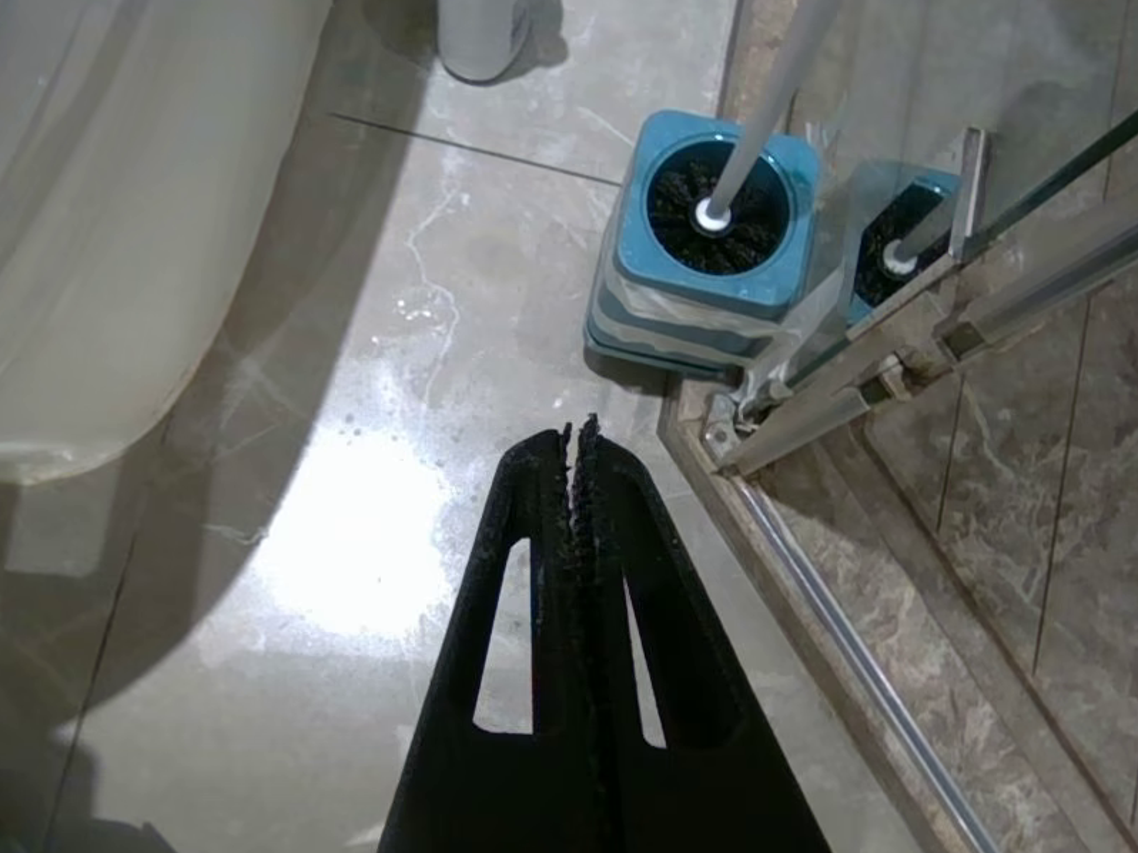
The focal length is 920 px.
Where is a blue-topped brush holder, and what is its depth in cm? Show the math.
Location: (683, 318)
Opposite edges: (609, 224), (805, 269)
Span in pixels = sqrt((805 - 609)^2 + (269 - 224)^2) = 201 px
Physical span: about 10.7 cm
Depth = focal length * physical span / span in pixels = 920 * 10.7 / 201 = 49.0 cm
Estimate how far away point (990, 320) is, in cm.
31.1
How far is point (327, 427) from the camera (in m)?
0.647
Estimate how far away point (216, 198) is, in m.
0.595
